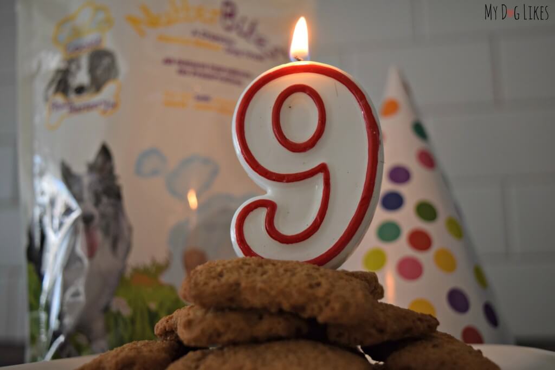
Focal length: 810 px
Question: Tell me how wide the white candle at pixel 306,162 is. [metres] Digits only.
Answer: 0.053

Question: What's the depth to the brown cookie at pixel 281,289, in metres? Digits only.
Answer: 0.245

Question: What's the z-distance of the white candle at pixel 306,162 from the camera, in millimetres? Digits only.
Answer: 301

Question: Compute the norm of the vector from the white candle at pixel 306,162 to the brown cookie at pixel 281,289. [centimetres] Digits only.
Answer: 7.0

